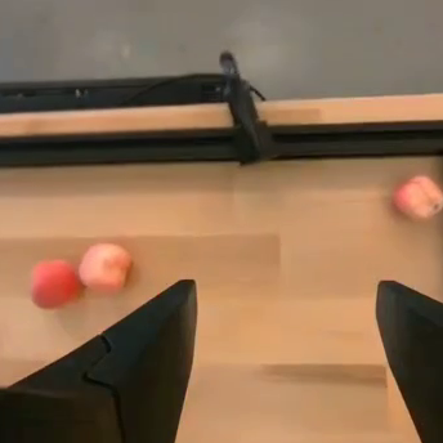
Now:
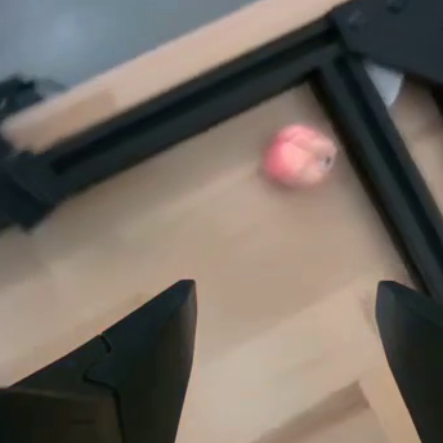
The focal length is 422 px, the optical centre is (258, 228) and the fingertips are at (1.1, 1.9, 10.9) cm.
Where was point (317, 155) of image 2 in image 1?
[430, 200]
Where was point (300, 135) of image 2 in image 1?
[425, 183]
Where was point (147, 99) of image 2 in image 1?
[340, 124]
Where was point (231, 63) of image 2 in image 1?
[401, 124]
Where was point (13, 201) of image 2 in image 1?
[244, 147]
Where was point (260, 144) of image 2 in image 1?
[397, 181]
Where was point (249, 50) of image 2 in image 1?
[417, 121]
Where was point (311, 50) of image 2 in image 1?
out of view
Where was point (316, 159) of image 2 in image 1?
[429, 202]
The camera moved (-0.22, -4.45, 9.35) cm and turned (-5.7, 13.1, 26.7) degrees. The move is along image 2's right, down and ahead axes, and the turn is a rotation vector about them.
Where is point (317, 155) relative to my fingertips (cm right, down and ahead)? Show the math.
Match in image 1: (430, 200)
Lens distortion: small
Without the rotation = (430, 200) rotated by (5.7, -13.1, -26.7) degrees = (292, 111)
Disparity in y = 111 - 155 = -44 px
Pixels from centre = 111 - 228 = -117 px
Depth = (focal length * move down - pixels from centre * move ahead) / disparity = (422 * (-4.45) - (-117) * 9.35) / (-44) = (-1877.9 - (-1093.95)) / (-44) = -783.95 / (-44) = 17.8 cm
Right of the camera = (x - centre x) * depth / focal length = (317 - 258) * 17.8 / 422 = 2.5 cm
Down from the camera = (y - centre y) * depth / focal length = (155 - 228) * 17.8 / 422 = -3.1 cm
From the fingertips = (right, down, depth) - fingertips = (2.5, -3.1, 17.8) - (1.1, 1.9, 10.9) = (1.4, -5.0, 6.9) cm
Is that point where the fingertips would close? no
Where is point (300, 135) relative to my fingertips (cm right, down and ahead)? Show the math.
Match in image 1: (425, 183)
Lens distortion: small
Without the rotation = (425, 183) rotated by (5.7, -13.1, -26.7) degrees = (281, 98)
Disparity in y = 98 - 135 = -37 px
Pixels from centre = 98 - 228 = -130 px
Depth = (focal length * move down - pixels from centre * move ahead) / disparity = (422 * (-4.45) - (-130) * 9.35) / (-37) = (-1877.9 - (-1215.5)) / (-37) = -662.4 / (-37) = 17.9 cm
Right of the camera = (x - centre x) * depth / focal length = (300 - 258) * 17.9 / 422 = 1.8 cm
Down from the camera = (y - centre y) * depth / focal length = (135 - 228) * 17.9 / 422 = -3.9 cm
From the fingertips = (right, down, depth) - fingertips = (1.8, -3.9, 17.9) - (1.1, 1.9, 10.9) = (0.7, -5.8, 7.0) cm
Is that point where the fingertips would close? no
